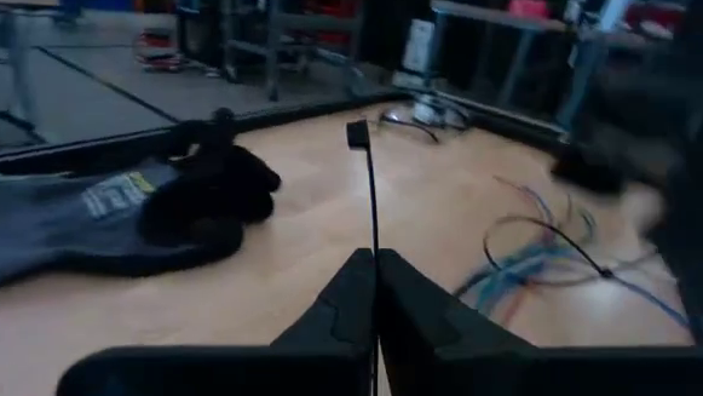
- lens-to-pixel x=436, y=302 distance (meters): 0.074
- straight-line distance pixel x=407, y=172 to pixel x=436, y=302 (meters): 0.380
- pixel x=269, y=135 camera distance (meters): 0.475
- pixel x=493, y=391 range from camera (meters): 0.043
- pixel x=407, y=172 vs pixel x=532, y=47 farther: pixel x=532, y=47
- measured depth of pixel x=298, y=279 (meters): 0.258
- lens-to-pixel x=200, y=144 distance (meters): 0.293
